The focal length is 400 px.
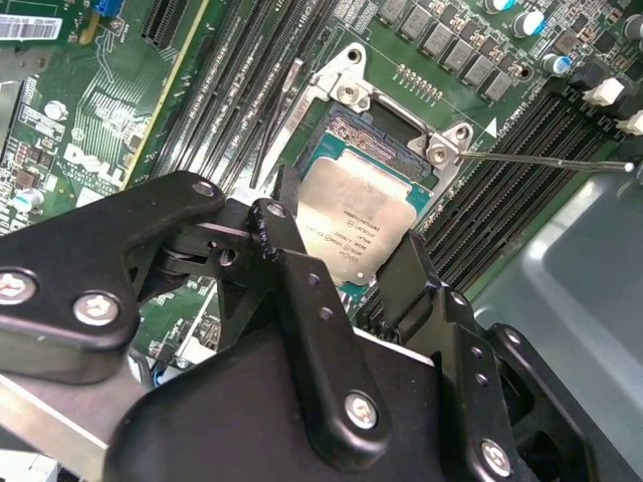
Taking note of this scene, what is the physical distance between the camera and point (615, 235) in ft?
0.528

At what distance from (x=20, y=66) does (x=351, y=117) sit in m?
0.115

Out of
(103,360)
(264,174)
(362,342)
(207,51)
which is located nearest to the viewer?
(103,360)

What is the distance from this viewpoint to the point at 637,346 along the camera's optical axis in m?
0.132

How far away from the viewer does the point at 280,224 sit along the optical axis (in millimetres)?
106

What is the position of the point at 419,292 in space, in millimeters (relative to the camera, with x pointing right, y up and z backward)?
(32, -17, -126)

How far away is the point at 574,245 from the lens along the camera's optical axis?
0.580 feet

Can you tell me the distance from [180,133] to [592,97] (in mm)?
164

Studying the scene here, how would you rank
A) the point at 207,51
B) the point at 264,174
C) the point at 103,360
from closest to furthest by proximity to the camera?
the point at 103,360 < the point at 207,51 < the point at 264,174

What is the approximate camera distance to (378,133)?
0.550 ft

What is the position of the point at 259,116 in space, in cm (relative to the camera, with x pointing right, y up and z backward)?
(-2.5, 5.1, -16.6)

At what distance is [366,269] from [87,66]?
0.137m

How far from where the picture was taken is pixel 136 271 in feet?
0.273

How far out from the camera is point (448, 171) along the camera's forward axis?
17.7 cm

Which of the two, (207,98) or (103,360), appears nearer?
(103,360)

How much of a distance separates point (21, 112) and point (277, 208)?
13.2cm

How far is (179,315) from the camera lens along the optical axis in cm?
21.3

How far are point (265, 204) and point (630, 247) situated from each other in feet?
0.466

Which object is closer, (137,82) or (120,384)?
(120,384)

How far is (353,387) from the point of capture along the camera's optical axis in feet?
0.212

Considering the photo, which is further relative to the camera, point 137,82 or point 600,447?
point 137,82

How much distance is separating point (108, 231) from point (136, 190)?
0.018m

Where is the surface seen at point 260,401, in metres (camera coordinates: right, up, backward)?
(-0.009, -0.026, -0.062)
